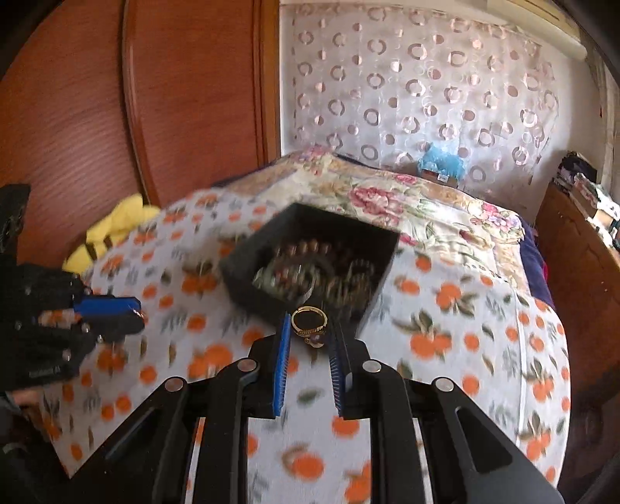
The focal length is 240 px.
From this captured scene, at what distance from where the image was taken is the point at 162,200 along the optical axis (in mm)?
813

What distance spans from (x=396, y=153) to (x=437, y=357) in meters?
1.939

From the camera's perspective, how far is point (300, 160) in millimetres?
1252

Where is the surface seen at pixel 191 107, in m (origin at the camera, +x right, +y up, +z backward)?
(-0.484, 0.636, -0.745)

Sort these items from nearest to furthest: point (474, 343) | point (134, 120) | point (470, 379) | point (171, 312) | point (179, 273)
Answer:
point (470, 379) < point (474, 343) < point (171, 312) < point (179, 273) < point (134, 120)

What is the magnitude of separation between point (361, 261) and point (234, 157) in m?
1.079

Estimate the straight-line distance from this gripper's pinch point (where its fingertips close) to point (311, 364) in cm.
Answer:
7.5

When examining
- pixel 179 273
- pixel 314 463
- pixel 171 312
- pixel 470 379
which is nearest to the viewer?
pixel 314 463

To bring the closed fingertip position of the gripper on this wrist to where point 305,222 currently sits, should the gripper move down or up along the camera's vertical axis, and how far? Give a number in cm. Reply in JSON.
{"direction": "up", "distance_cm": 8.2}

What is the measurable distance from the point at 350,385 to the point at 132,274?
31.7cm

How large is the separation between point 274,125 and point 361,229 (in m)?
2.157

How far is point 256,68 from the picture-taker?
2.971 feet

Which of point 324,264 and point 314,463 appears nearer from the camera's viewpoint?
point 314,463

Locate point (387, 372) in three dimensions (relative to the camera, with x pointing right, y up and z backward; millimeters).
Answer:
(28, -39, -74)

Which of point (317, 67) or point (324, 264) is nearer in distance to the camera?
point (324, 264)

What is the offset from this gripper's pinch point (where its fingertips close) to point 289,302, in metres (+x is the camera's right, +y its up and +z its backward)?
(-0.015, 0.007, -0.037)

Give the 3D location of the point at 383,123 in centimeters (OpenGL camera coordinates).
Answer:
(60.0, 111.4, -163.2)

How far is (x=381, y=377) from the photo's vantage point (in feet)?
0.237

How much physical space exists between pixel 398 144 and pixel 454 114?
0.558 m

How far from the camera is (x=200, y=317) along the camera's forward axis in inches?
8.59

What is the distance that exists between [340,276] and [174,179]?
90.5cm

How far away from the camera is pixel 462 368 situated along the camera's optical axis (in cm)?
17.0

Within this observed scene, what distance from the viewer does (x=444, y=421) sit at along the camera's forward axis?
0.166 feet

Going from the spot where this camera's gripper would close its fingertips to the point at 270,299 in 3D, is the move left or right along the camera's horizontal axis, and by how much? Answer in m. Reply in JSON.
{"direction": "left", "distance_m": 0.030}

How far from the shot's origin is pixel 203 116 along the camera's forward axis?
32.34 inches

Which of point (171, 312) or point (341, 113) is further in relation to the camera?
point (341, 113)

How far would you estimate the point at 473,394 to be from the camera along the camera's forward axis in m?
0.150
